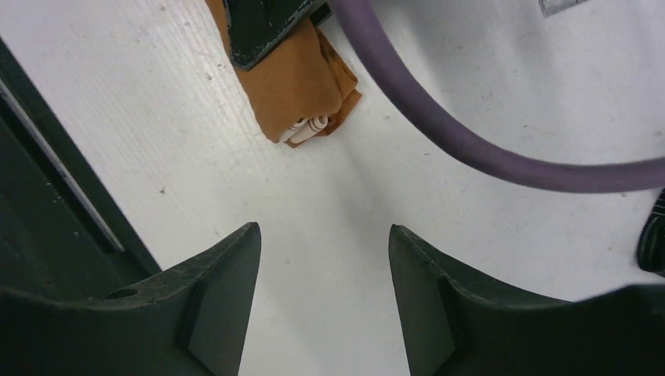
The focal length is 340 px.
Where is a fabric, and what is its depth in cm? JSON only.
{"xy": [299, 85], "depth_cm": 18.3}
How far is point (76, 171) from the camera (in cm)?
24.9
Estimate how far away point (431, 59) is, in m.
0.222
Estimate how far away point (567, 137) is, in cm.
23.3
